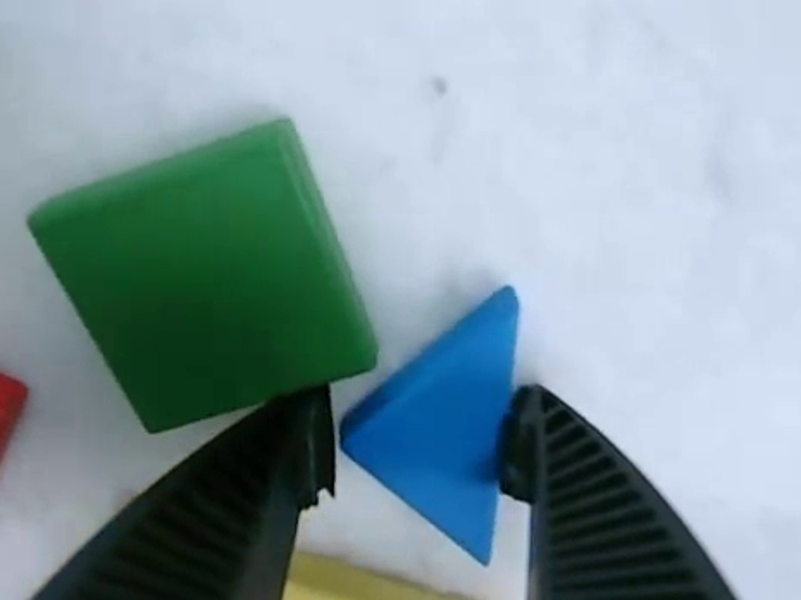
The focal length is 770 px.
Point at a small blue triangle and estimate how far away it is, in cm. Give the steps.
Position in the image: (422, 435)
Endpoints: (356, 407), (499, 425)
Apparent size = sqrt((499 - 356)^2 + (425 - 407)^2) = 144 px
Real size: about 2.2 cm
Distance = focal length * real size / apparent size = 770 * 2.2 / 144 = 11.8 cm
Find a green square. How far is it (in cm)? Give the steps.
Position in the image: (200, 264)
Endpoints: (87, 327), (337, 239)
Apparent size = sqrt((337 - 87)^2 + (327 - 239)^2) = 265 px
Real size: about 3.5 cm
Distance = focal length * real size / apparent size = 770 * 3.5 / 265 = 10.2 cm
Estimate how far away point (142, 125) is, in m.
0.104
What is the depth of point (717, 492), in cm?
12.2
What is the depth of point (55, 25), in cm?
9.9
